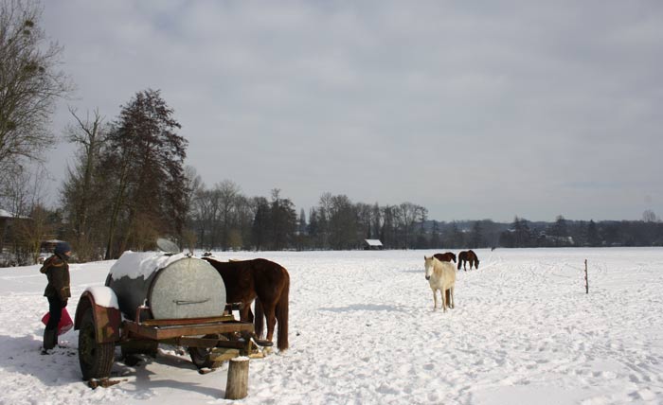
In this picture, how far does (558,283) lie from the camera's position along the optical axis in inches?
794

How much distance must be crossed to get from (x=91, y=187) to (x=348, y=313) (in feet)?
92.8

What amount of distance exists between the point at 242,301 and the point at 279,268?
0.85 metres

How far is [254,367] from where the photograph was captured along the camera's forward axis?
6449 millimetres

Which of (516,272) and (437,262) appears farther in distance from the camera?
(516,272)

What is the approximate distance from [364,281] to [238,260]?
14.1 m

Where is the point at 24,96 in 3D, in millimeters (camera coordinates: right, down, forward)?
(-14213, -4927, 19234)

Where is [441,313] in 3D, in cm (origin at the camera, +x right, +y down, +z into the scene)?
(310, 313, 1168)

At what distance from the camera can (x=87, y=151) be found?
34250mm

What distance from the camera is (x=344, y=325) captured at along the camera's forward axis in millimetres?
10078

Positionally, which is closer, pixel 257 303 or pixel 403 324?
pixel 257 303

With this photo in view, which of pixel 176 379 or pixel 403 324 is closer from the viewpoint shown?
pixel 176 379

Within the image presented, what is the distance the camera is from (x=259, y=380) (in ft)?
19.1

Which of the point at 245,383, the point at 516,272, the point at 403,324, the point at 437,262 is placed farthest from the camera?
the point at 516,272

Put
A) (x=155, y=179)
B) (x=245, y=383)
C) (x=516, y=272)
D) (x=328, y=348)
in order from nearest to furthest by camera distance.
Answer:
(x=245, y=383) → (x=328, y=348) → (x=516, y=272) → (x=155, y=179)

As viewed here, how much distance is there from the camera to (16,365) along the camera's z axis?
6.30 metres

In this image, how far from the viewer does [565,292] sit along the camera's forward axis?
1628cm

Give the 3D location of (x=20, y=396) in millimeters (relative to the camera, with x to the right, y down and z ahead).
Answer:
(-3840, 2402, 5133)

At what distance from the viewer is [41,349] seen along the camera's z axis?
23.4ft

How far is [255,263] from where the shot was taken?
743 centimetres

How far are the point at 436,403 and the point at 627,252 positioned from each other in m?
58.7

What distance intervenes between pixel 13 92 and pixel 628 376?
23875 millimetres

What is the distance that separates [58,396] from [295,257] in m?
35.8
